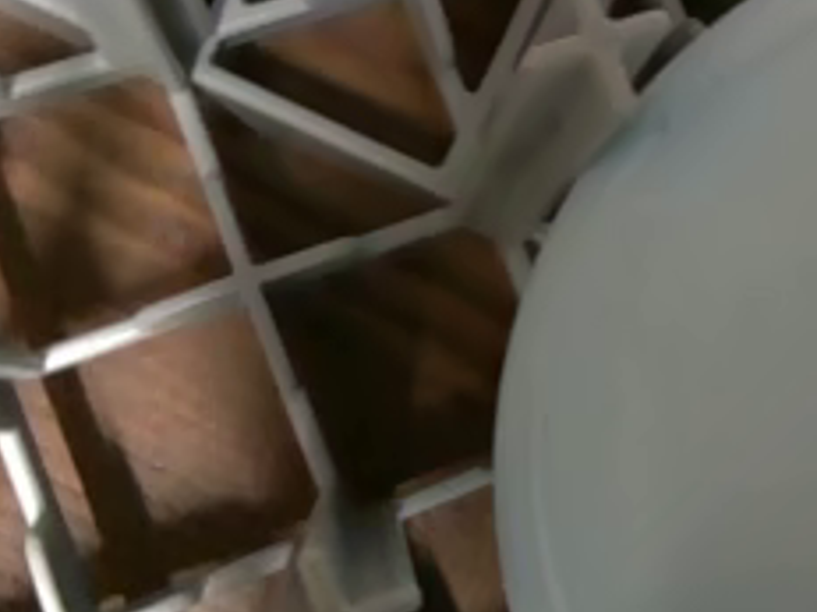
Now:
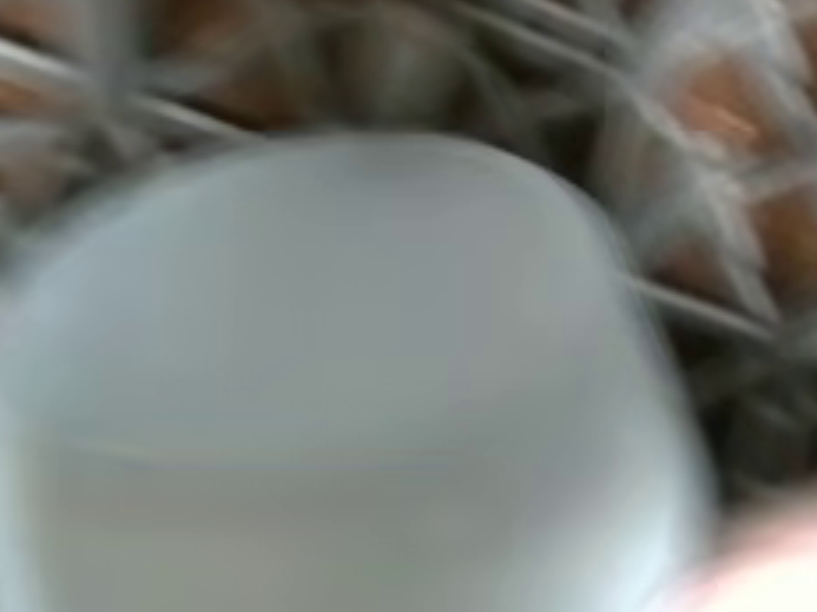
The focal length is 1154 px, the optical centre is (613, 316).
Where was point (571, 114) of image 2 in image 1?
out of view
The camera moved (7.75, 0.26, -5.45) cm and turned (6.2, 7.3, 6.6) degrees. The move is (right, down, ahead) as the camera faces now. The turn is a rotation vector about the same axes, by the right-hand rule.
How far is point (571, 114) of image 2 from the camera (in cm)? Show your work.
In image 1: out of view, so can't triangulate
Depth ≈ 27.6 cm
